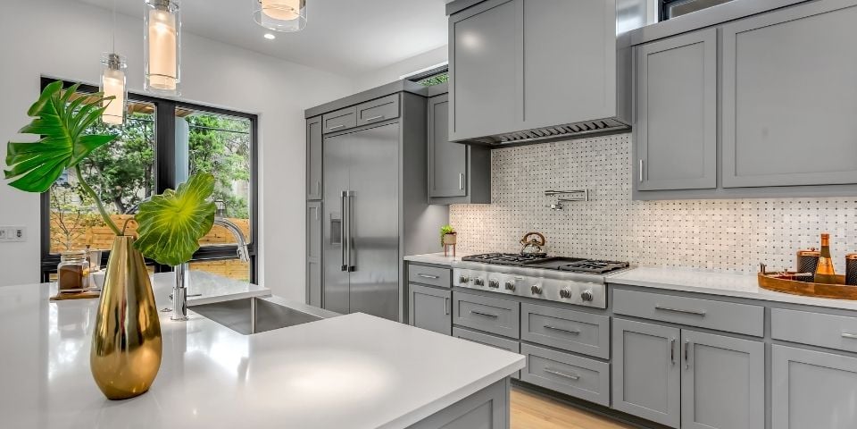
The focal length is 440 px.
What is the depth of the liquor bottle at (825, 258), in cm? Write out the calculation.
Edges: (825, 232), (825, 284)
True span ≈ 23.6 cm
Span in the image = 284 - 232 = 52 px
Depth = focal length · true span / span in the image = 440 · 23.6 / 52 = 199.7 cm
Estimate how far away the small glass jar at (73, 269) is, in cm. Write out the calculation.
Edges: (73, 250), (73, 292)
True span ≈ 18.4 cm
Span in the image = 292 - 250 = 42 px
Depth = focal length · true span / span in the image = 440 · 18.4 / 42 = 192.8 cm
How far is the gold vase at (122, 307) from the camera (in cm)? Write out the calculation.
Edges: (126, 235), (126, 399)
True span ≈ 31.4 cm
Span in the image = 399 - 235 = 164 px
Depth = focal length · true span / span in the image = 440 · 31.4 / 164 = 84.2 cm
